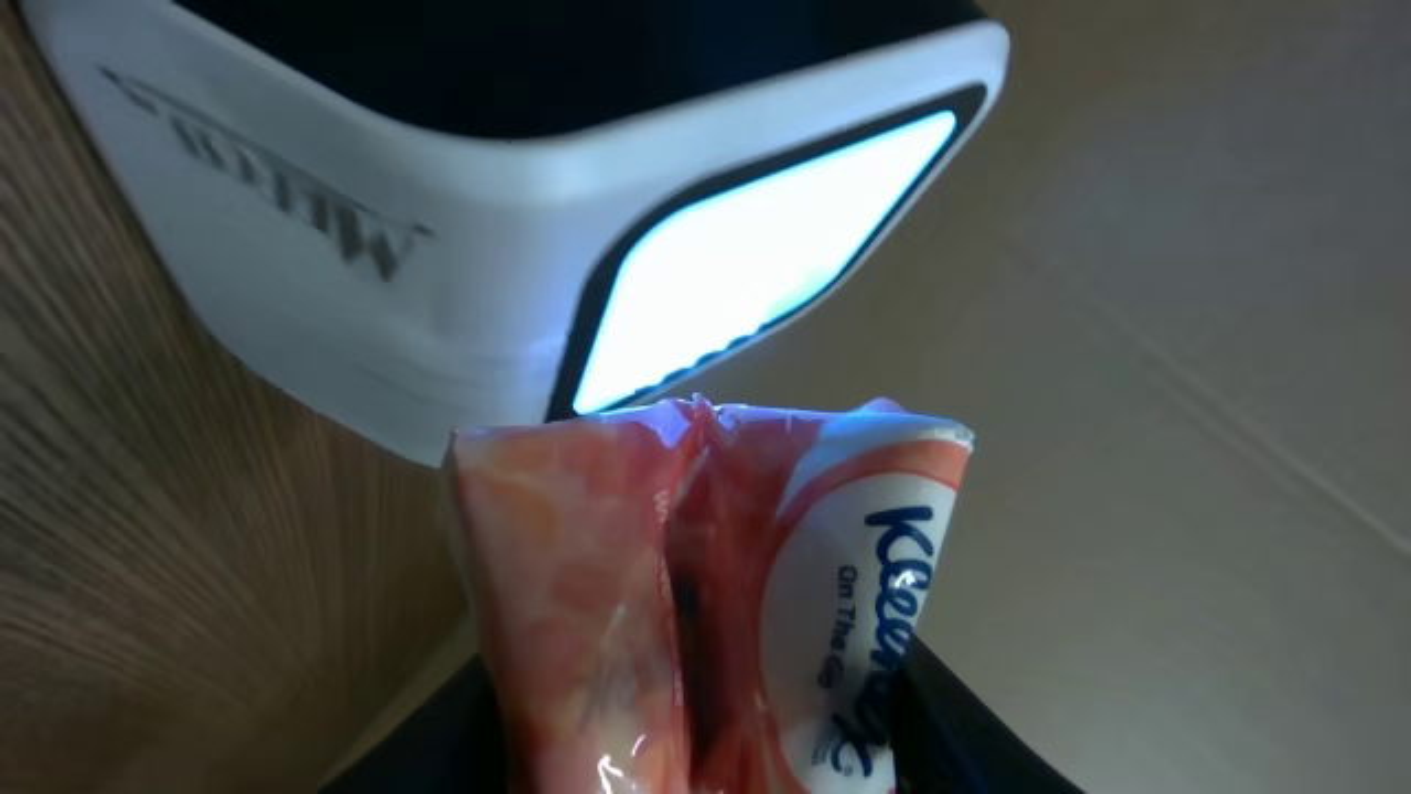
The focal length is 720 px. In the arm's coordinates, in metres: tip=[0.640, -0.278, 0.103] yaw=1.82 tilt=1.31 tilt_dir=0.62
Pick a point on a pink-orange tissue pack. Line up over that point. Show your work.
Pink-orange tissue pack: pixel (702, 539)
Spot straight below the gripper: (120, 214)
Error right in the picture ~ 0.015 m
Error up in the picture ~ 0.015 m (measured parallel to the ground, though from here the point appears below the landing spot)
Picture right, in the arm's axes = (cos(yaw), sin(yaw)) = (cos(1.82), sin(1.82)) = (-0.247, 0.969)
Picture up, in the arm's axes = (-sin(yaw), cos(yaw)) = (-0.969, -0.247)
Move = error right * picture right + error up * picture up = 0.015 * (-0.247, 0.969) + 0.015 * (-0.969, -0.247) = (-0.018, 0.011) m
Goal = tip + move = (0.640, -0.278) + (-0.018, 0.011) = (0.622, -0.267) m
Distance to move = sqrt((-0.018)**2 + 0.011**2) = 0.021 m
Already lined up (within 0.02 m)? 0.021 >= 0.02, so no
